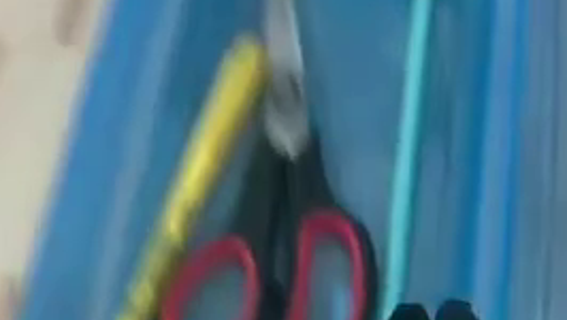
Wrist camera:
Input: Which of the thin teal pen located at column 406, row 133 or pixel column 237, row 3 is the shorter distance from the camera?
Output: thin teal pen located at column 406, row 133
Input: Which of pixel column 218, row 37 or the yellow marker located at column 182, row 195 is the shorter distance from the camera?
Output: yellow marker located at column 182, row 195
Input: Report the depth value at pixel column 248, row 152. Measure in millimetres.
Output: 264
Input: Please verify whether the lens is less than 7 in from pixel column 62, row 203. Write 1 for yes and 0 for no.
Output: 0
